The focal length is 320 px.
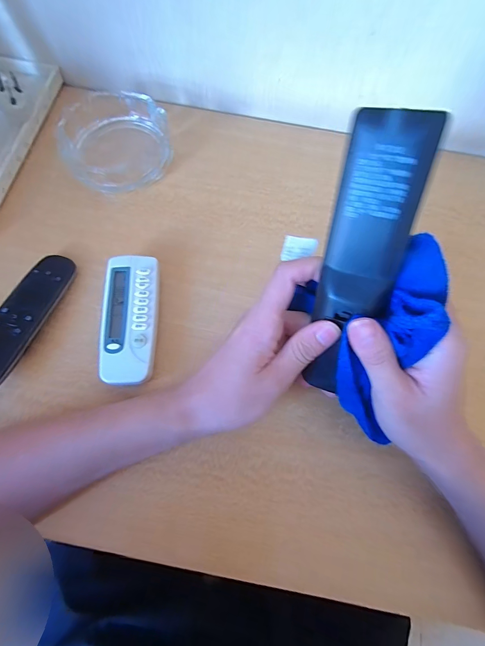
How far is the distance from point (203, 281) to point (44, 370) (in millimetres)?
161

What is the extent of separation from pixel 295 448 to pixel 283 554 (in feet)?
0.246

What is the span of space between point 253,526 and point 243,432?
0.224 ft

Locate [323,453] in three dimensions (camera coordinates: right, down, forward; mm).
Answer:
(67, 109, 262)

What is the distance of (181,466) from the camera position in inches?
10.03

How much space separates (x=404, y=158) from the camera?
0.160 meters

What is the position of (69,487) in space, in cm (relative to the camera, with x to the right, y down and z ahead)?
(-11.7, 11.2, 21.3)

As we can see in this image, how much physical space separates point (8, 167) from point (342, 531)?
462 millimetres

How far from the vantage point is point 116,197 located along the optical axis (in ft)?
1.085

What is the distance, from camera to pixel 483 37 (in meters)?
0.276

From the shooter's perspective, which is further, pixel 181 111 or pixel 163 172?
pixel 181 111

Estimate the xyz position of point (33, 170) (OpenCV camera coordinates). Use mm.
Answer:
(-224, -164, 338)

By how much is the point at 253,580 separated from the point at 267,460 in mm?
81

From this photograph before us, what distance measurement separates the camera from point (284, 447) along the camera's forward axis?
0.261 meters

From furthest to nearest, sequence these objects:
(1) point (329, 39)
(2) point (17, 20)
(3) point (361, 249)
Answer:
(2) point (17, 20), (1) point (329, 39), (3) point (361, 249)

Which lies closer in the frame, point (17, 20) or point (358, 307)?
point (358, 307)

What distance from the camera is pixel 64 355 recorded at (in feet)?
0.915

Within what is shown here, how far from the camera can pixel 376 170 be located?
168 millimetres

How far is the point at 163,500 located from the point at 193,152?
1.134 feet

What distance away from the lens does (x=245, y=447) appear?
10.22 inches

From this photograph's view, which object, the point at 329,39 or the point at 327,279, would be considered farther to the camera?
the point at 329,39

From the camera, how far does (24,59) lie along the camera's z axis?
367 mm

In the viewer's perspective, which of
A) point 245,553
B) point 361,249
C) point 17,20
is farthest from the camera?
point 17,20
